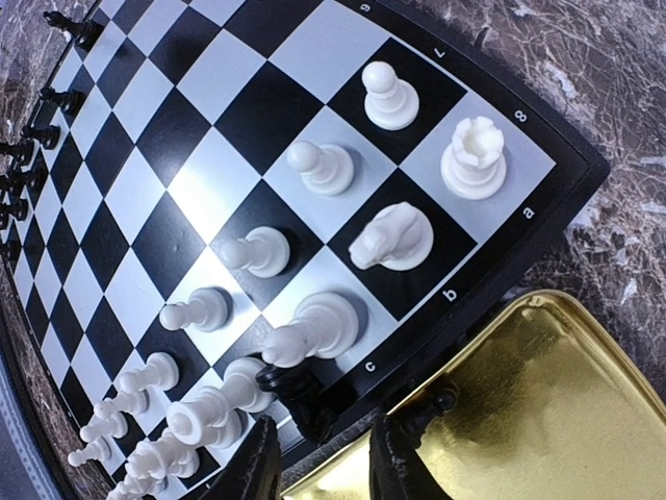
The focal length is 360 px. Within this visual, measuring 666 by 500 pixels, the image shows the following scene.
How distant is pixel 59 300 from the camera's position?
0.538ft

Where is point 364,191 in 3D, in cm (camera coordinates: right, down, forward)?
(1.2, -1.7, 10.3)

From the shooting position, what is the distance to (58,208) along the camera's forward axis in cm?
16.4

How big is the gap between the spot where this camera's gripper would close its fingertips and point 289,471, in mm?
49

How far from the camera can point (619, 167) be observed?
0.088 metres

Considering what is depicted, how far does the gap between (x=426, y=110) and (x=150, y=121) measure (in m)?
0.113

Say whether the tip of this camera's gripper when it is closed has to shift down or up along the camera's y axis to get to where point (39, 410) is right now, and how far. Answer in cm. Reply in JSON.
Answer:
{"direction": "down", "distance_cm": 8.6}

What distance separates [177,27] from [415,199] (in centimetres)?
13.3

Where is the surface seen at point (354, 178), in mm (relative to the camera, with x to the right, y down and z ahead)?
(9, -21, 104)

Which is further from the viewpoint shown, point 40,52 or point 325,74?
point 40,52

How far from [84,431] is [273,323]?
0.113 meters

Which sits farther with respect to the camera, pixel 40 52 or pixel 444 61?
pixel 40 52

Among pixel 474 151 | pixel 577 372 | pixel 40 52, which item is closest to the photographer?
pixel 474 151

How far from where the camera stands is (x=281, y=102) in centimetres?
11.3

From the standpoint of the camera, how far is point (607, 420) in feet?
0.282

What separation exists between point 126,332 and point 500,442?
15.6 cm

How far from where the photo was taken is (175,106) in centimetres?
13.0

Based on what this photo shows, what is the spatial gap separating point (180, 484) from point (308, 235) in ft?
0.428

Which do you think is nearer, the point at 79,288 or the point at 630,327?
the point at 630,327

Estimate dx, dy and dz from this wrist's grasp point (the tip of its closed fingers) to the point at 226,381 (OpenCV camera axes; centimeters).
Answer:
(-3.1, -1.0, 1.2)

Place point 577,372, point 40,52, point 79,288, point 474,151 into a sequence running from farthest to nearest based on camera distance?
point 40,52
point 79,288
point 577,372
point 474,151

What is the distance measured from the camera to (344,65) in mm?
105

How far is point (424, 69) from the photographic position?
3.77 inches

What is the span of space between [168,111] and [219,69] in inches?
1.13

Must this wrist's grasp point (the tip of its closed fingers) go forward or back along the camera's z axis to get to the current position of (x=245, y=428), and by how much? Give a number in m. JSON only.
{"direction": "forward", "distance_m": 0.024}

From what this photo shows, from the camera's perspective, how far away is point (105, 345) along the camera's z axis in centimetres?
14.7

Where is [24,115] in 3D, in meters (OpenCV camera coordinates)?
(-0.272, -0.123, 0.229)
